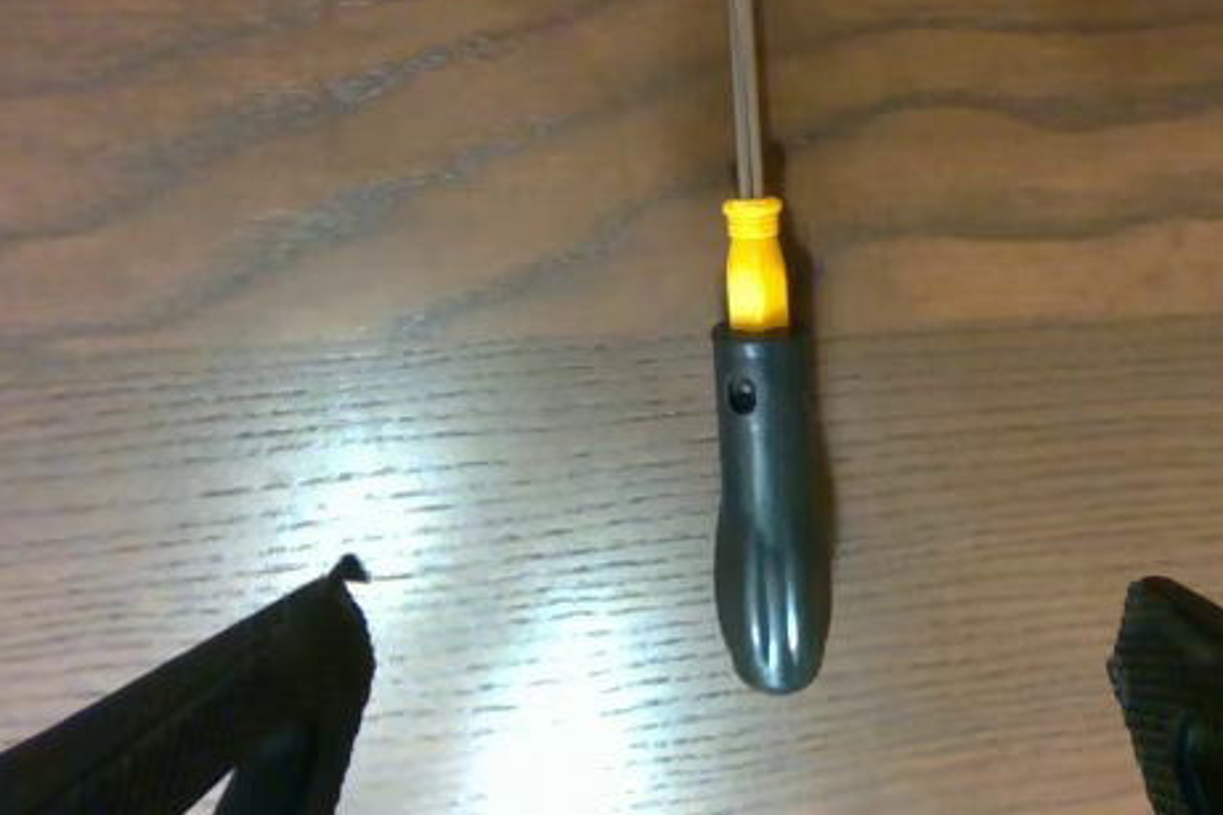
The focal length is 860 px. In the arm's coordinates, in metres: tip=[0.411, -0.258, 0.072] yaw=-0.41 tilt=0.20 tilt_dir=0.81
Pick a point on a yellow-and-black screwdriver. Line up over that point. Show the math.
Yellow-and-black screwdriver: at (770, 548)
Going straight down, the gripper lands at: (711, 432)
Gap right in the image ≈ 0.012 m
Gap up in the image ≈ -0.022 m
Image right, in the arm's axes = (cos(yaw), sin(yaw)) = (cos(-0.41), sin(-0.41)) = (0.917, -0.399)
Image up, in the arm's axes = (-sin(yaw), cos(yaw)) = (0.399, 0.917)
Move = gap right × image right + gap up × image up = 0.012 × (0.917, -0.399) + (-0.022) × (0.399, 0.917) = (0.002, -0.025) m
New position = tip + move = (0.411, -0.258) + (0.002, -0.025) = (0.413, -0.283) m
Length of the move = √(0.002² + (-0.025)²) = 0.025 m
Lined up already (within 0.02 m)? 0.025 ≥ 0.02, so no
